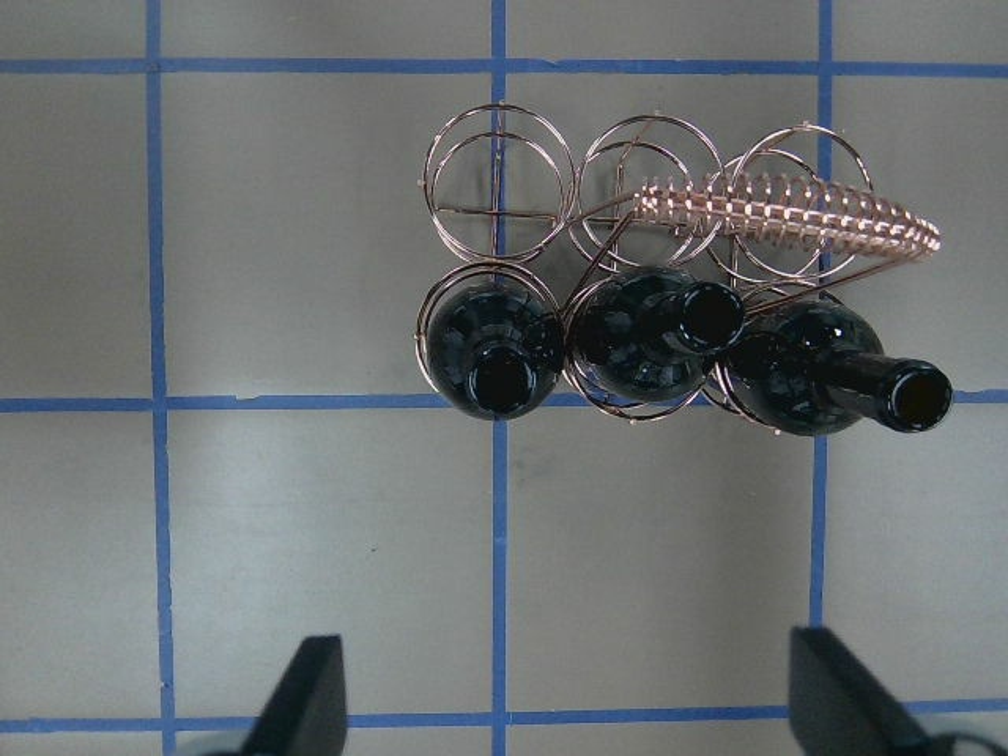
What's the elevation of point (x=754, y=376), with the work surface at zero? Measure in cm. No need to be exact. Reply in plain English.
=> It's 15 centimeters up.
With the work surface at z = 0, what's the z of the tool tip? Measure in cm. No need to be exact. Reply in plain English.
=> The tips are 37 centimeters up.
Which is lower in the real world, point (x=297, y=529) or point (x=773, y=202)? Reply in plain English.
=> It's point (x=297, y=529).
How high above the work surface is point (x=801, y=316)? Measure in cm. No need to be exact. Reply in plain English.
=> Its height is 16 centimeters.
